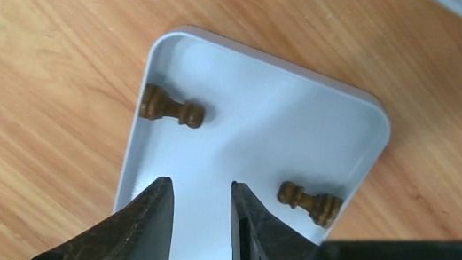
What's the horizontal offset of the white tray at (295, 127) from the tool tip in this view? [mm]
right: 40
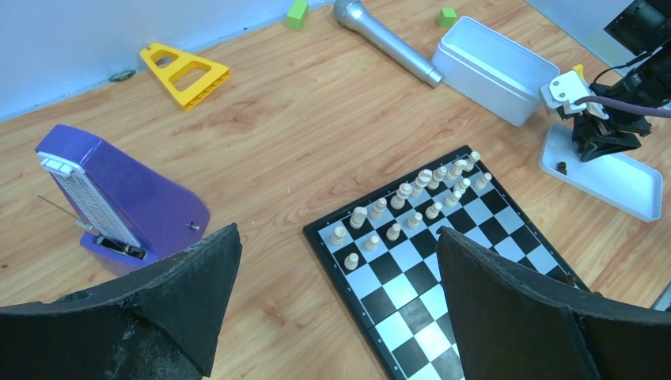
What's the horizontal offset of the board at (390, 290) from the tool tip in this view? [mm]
right: 59
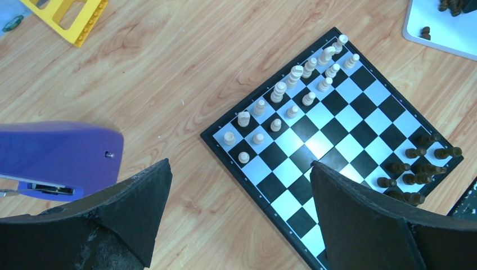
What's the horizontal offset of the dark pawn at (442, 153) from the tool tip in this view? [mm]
right: 293
